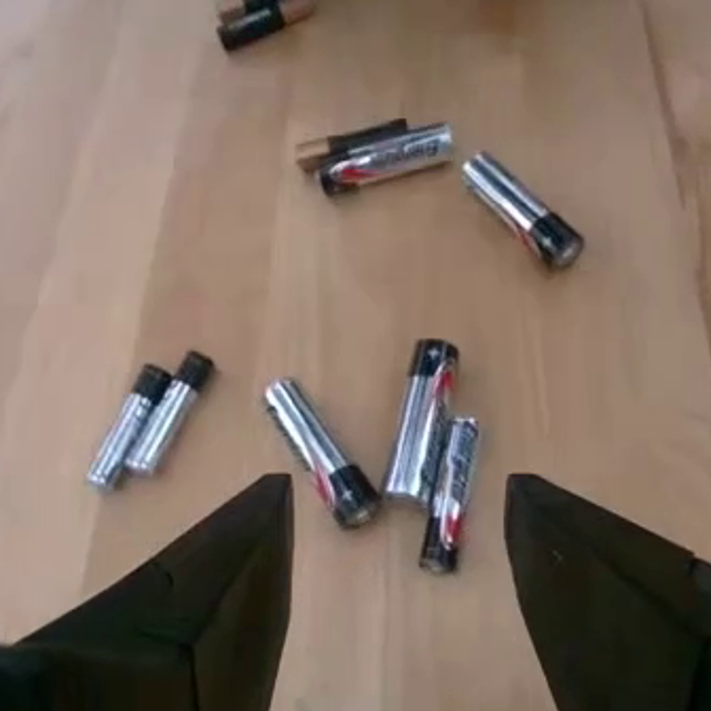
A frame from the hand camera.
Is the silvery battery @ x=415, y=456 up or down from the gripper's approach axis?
down
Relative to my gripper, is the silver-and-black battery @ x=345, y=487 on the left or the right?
left
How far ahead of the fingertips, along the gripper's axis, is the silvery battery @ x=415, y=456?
approx. 77 millimetres
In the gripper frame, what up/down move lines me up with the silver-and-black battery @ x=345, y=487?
down 36 millimetres
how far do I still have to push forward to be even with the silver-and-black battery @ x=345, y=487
approx. 74 millimetres
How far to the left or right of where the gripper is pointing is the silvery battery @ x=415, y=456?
right 8 millimetres
